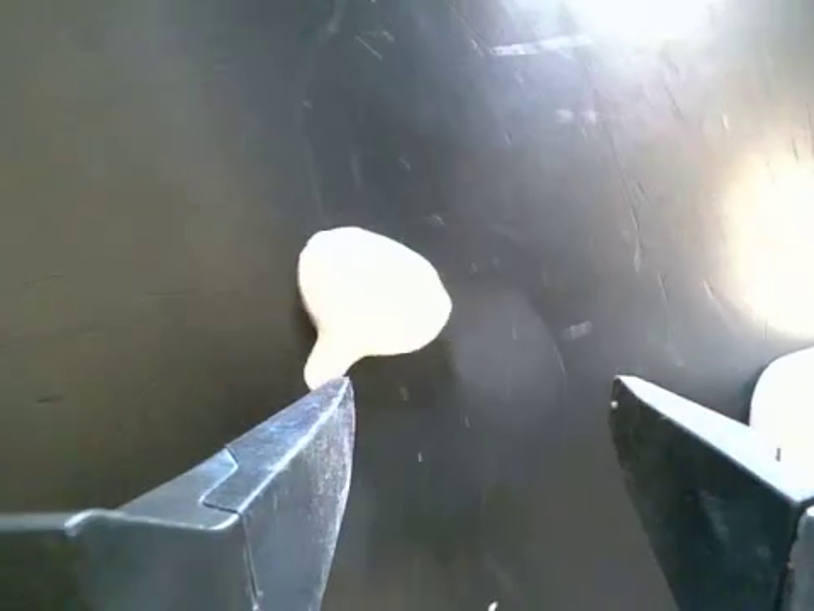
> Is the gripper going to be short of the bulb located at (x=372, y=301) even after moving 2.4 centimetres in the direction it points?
yes
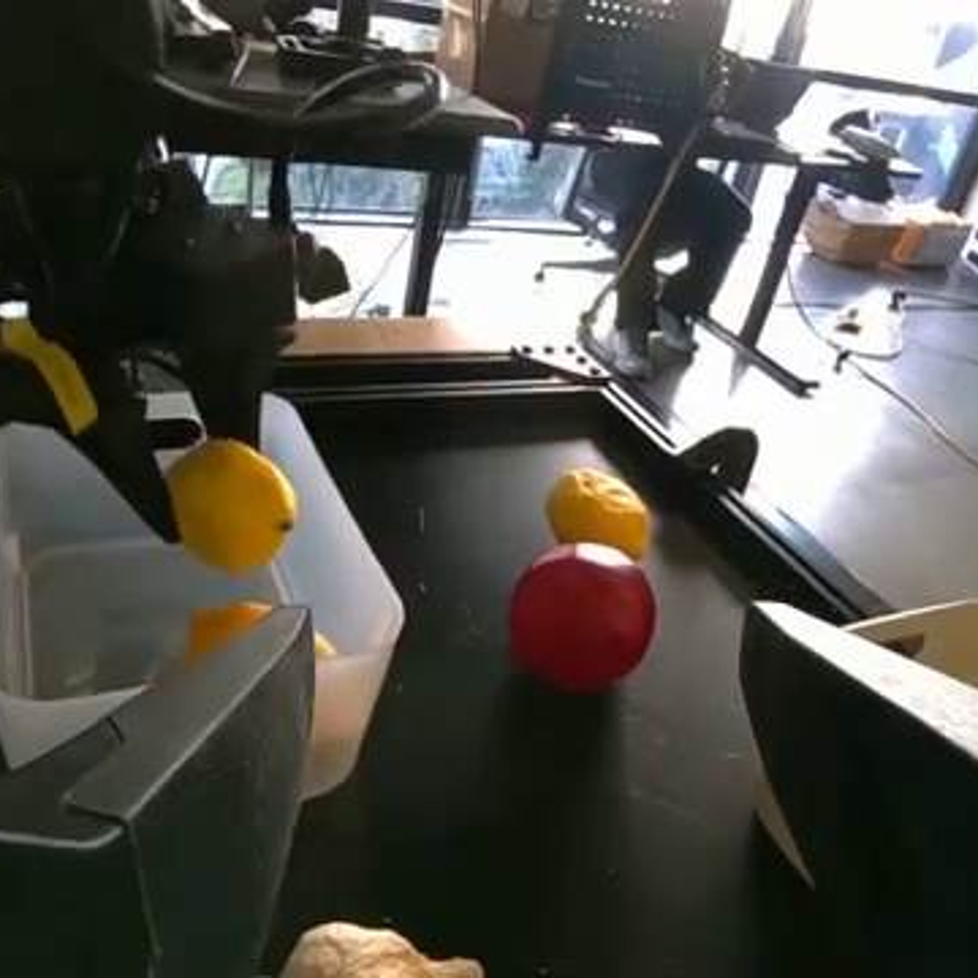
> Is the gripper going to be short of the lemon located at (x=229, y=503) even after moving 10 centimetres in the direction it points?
yes
